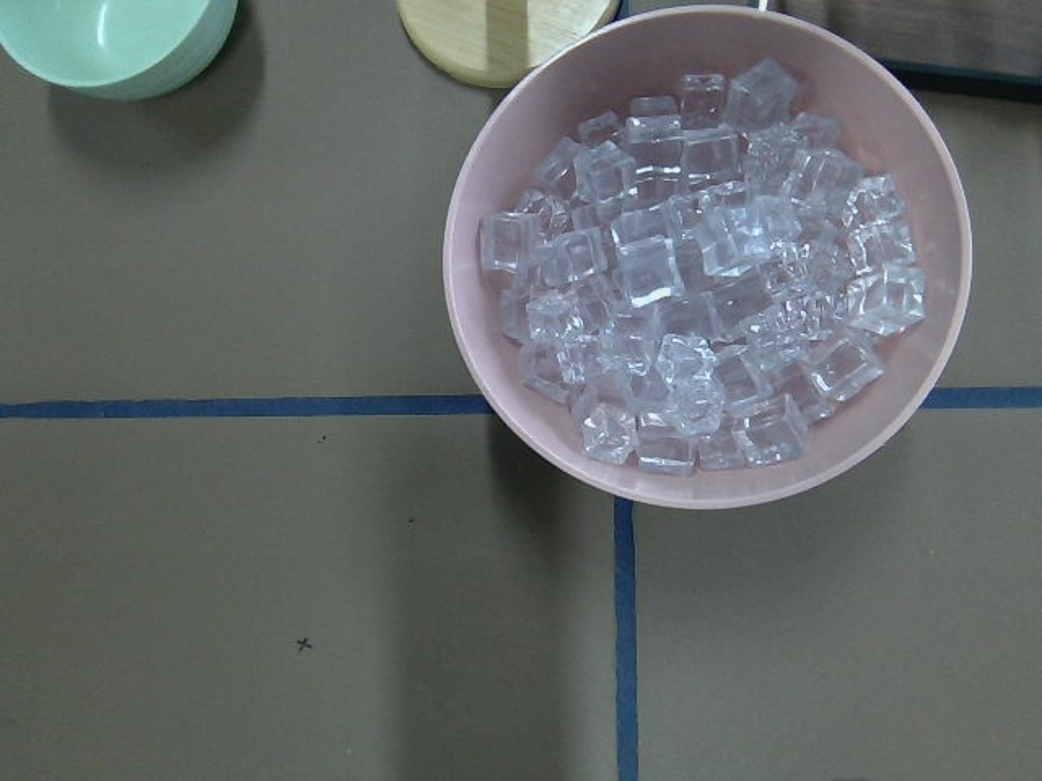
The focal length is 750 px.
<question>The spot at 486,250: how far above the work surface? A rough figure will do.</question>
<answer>Approximately 3 inches.</answer>
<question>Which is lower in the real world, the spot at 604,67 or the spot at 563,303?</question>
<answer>The spot at 563,303.</answer>
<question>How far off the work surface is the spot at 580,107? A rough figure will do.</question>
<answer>Approximately 3 inches.</answer>
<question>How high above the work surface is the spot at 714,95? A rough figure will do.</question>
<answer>Approximately 3 inches.</answer>
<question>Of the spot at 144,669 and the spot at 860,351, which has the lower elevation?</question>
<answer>The spot at 144,669.</answer>
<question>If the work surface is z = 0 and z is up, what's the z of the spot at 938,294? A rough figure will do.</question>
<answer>Approximately 3 inches.</answer>
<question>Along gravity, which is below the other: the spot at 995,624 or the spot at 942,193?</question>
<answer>The spot at 995,624.</answer>
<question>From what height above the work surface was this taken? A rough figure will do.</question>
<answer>Approximately 15 inches.</answer>
